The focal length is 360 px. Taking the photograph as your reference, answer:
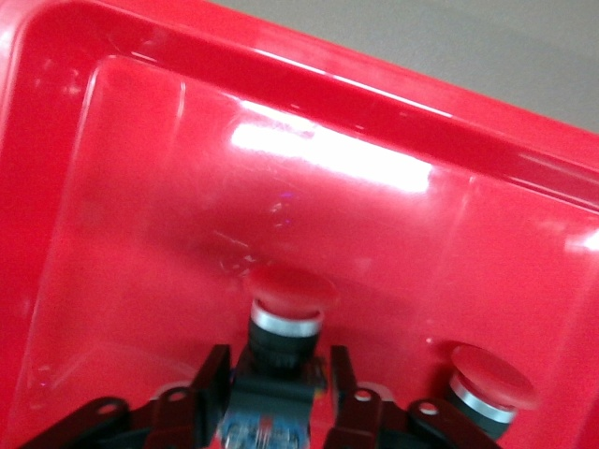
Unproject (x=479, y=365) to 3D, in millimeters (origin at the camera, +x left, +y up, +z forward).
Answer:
(-85, -65, 172)

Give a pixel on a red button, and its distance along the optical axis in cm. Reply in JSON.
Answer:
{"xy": [288, 293], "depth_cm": 13.1}

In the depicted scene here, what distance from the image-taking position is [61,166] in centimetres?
16.2

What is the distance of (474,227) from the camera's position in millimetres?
172

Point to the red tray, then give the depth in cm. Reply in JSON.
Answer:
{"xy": [141, 187], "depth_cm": 16.7}

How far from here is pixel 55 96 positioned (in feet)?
0.492

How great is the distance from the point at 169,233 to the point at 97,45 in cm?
8.4

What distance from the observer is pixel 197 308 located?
17.6 centimetres

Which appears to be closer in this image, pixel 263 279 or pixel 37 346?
pixel 263 279

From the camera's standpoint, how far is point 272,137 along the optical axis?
16.5 centimetres

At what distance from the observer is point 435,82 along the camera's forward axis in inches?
5.29

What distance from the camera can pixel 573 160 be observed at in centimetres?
14.0

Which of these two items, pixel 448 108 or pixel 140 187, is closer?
pixel 448 108

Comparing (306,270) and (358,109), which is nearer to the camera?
(358,109)

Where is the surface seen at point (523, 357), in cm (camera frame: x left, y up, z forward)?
(-11.2, -6.6, 18.2)

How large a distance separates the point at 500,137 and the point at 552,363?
124mm

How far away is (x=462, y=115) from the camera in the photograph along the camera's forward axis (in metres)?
0.136

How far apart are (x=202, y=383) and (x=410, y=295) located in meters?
0.103

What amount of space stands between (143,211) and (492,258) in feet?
0.550
